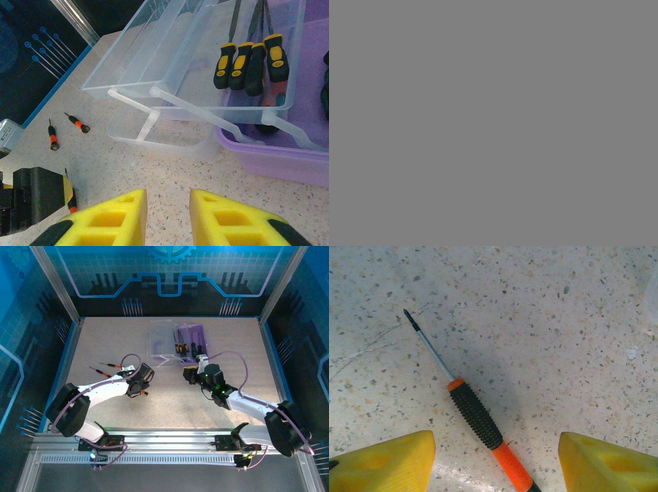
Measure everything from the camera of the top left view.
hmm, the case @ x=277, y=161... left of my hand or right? right
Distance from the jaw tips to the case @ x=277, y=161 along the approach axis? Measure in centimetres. 6.3 cm
